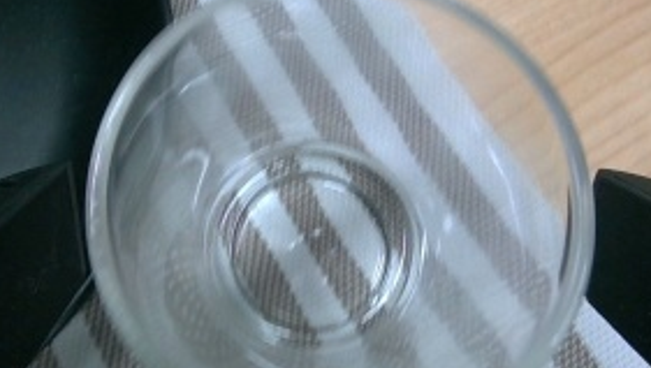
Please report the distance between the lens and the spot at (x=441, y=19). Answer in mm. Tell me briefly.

170 mm.

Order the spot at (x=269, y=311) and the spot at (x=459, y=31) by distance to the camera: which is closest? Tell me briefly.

The spot at (x=269, y=311) is closer.

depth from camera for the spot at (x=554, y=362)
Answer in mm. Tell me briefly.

Roughly 154 mm from the viewpoint.

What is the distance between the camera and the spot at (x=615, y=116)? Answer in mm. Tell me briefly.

The spot at (x=615, y=116) sits about 175 mm away.

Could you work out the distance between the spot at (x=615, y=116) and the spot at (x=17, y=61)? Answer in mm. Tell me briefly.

Approximately 200 mm.

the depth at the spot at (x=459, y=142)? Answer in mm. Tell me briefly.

Somewhere near 164 mm.

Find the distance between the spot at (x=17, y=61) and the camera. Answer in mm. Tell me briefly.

Its depth is about 156 mm.

